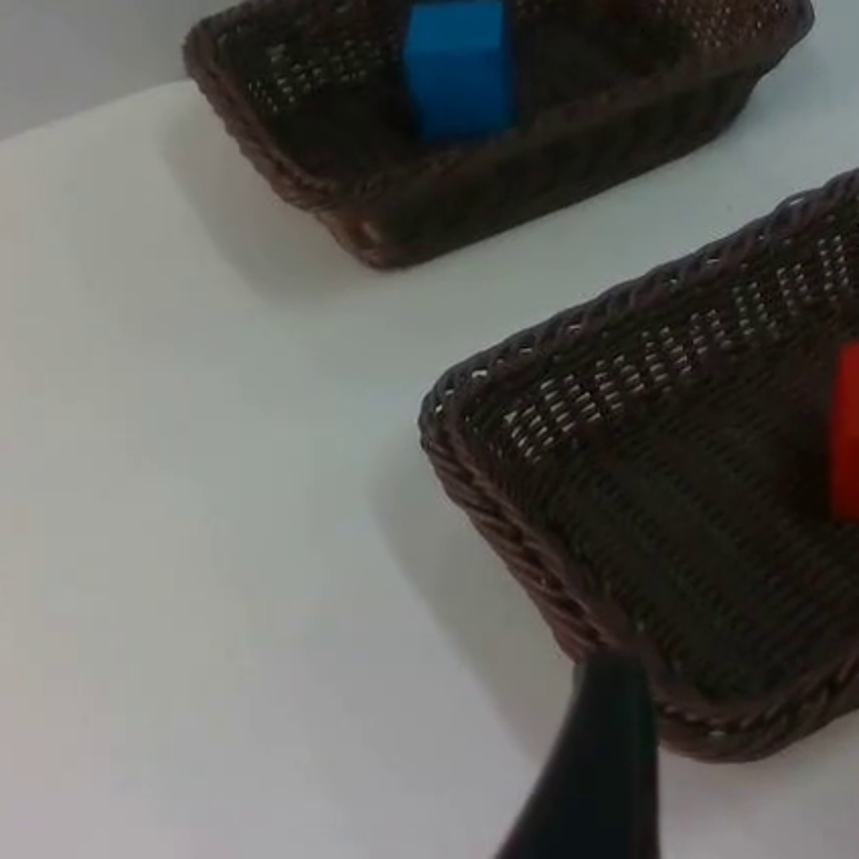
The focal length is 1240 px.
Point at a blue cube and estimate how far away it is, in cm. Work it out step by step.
Position in the image: (460, 73)
Endpoints: (407, 74), (514, 65)
Apparent size = sqrt((514 - 407)^2 + (74 - 65)^2) = 107 px
Physical size ≈ 5.4 cm
Depth = focal length * physical size / apparent size = 1240 * 5.4 / 107 = 62.6 cm
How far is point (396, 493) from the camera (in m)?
0.521
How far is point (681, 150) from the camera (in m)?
0.657
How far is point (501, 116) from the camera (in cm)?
64.7
